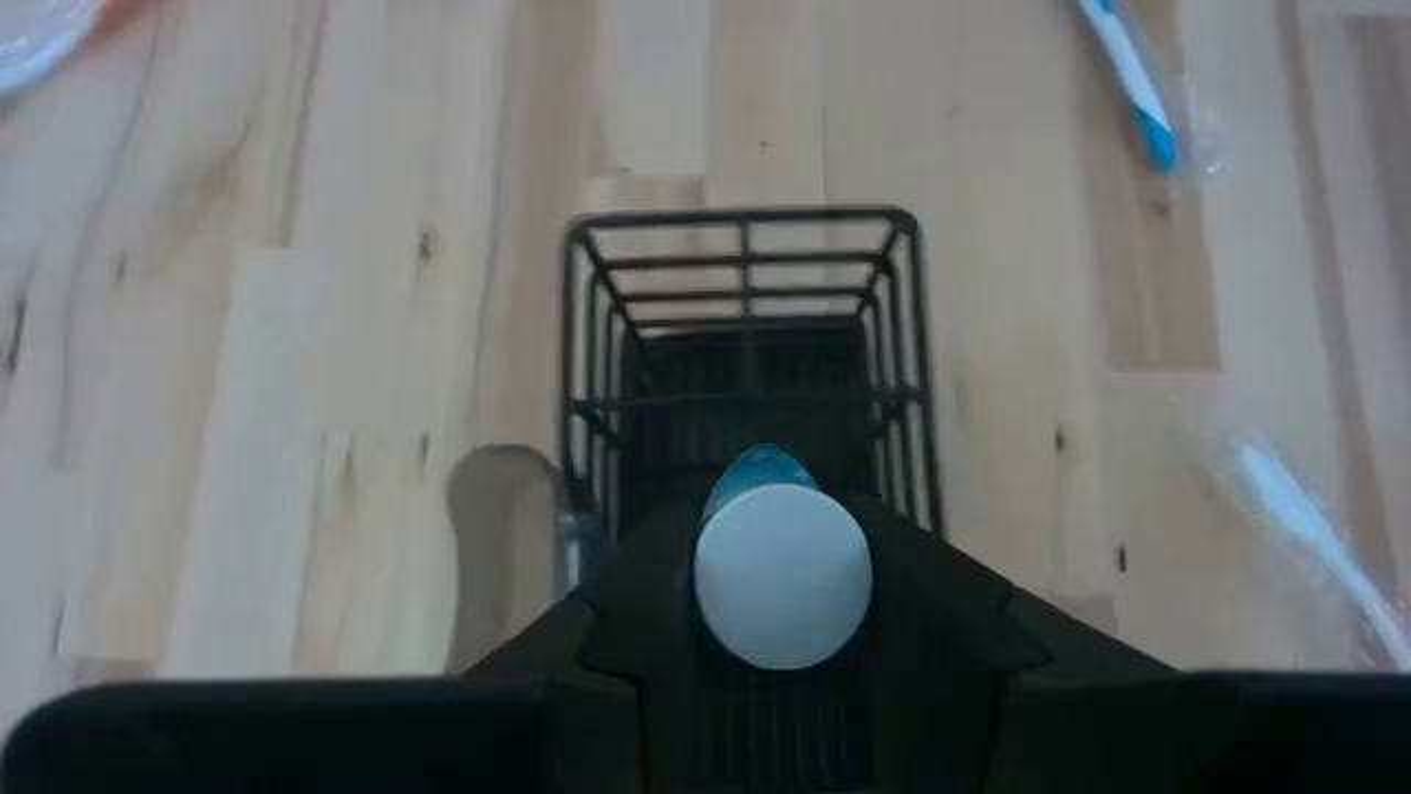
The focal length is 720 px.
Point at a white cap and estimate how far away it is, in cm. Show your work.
Position in the image: (781, 548)
Opposite edges: (783, 484), (783, 669)
Apparent span = 669 - 484 = 185 px
Real span ≈ 2.2 cm
Depth = focal length · real span / apparent span = 720 · 2.2 / 185 = 8.6 cm
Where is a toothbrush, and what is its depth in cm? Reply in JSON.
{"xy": [1118, 40], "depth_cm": 25.9}
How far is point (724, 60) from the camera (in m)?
0.275
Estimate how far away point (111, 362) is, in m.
0.259
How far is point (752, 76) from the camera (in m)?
0.273
